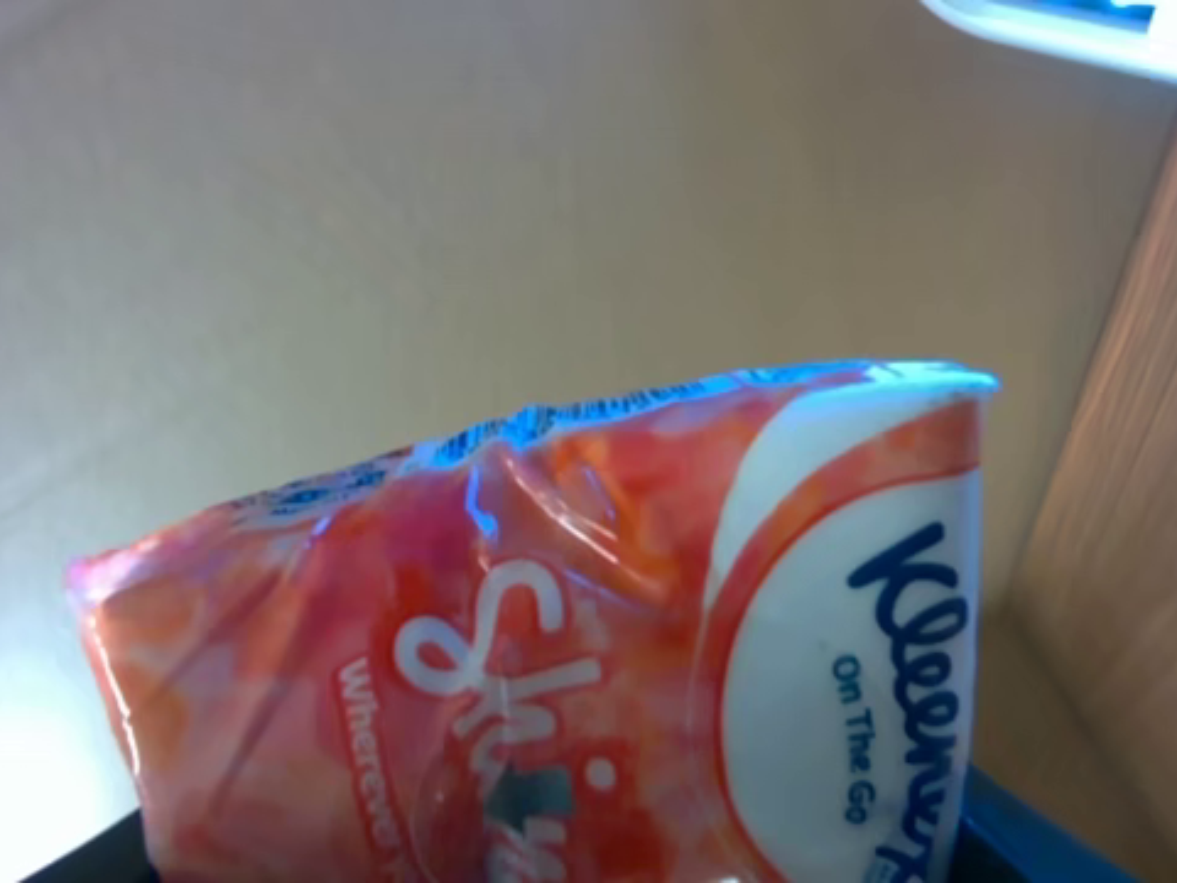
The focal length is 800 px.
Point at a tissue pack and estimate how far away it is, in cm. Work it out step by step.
Location: (555, 641)
Endpoints: (79, 621), (977, 621)
Size in pixels = 977 - 79 = 898 px
Actual size ≈ 7.2 cm
Depth = focal length × actual size / size in pixels = 800 × 7.2 / 898 = 6.4 cm
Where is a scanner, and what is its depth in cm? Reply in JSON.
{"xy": [1141, 47], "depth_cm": 11.3}
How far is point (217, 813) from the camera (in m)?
0.06
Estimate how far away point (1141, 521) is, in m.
0.38
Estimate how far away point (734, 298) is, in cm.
25.5
